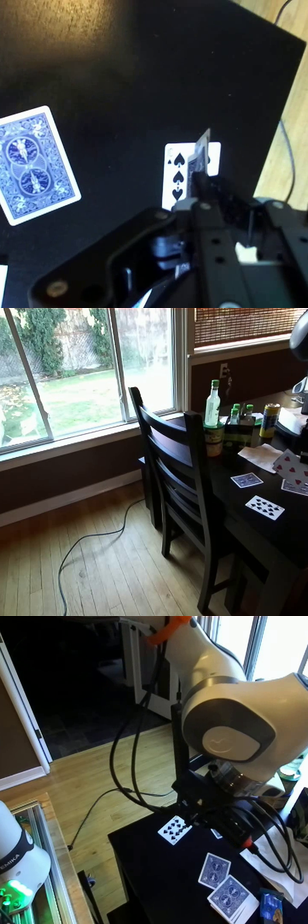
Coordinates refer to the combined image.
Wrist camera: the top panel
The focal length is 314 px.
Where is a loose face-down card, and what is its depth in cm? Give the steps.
Location: (34, 167)
Edge pixels: (9, 116), (44, 213)
Size in the image = sqrt((44 - 9)^2 + (213 - 116)^2) = 103 px
True size ≈ 8.9 cm
Distance = focal length * true size / size in the image = 314 * 8.9 / 103 = 27.1 cm
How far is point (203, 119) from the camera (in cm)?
31.9
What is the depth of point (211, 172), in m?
0.335
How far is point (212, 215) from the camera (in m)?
0.119
